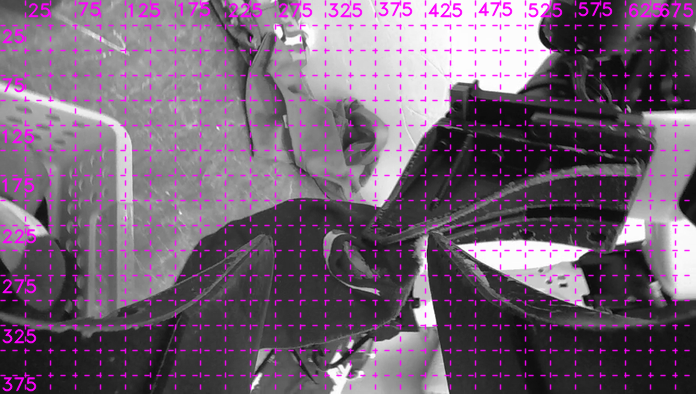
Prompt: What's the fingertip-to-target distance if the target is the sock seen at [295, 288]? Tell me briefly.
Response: Roughly 5.5 cm.

